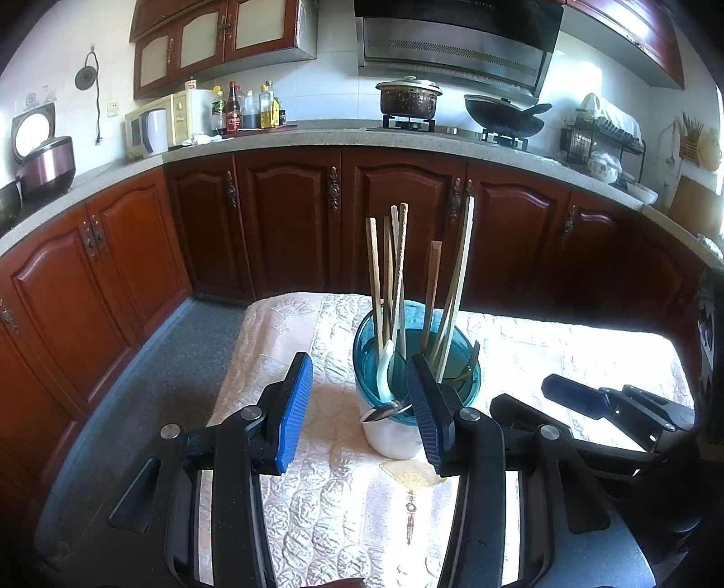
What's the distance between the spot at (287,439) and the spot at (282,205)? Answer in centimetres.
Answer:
96.5 cm
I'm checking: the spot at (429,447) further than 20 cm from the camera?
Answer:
No
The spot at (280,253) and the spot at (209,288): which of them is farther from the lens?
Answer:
The spot at (209,288)
